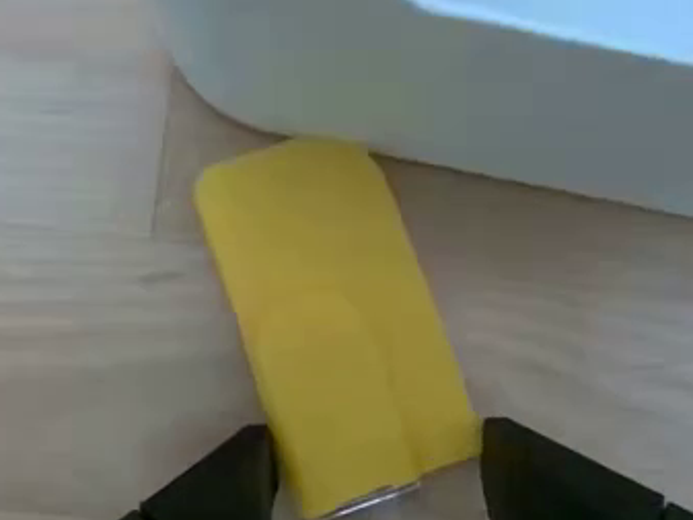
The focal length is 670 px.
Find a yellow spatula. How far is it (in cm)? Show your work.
Pixel: (334, 379)
Edge pixels: (272, 147), (395, 487)
Apparent size = √((395 - 272)² + (487 - 147)²) = 362 px
True size ≈ 5.9 cm
Depth = focal length × true size / apparent size = 670 × 5.9 / 362 = 10.9 cm
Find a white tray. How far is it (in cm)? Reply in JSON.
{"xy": [548, 75], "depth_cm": 7.4}
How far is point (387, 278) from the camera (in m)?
0.110
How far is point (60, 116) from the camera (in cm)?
11.8
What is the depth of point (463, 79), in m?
0.080
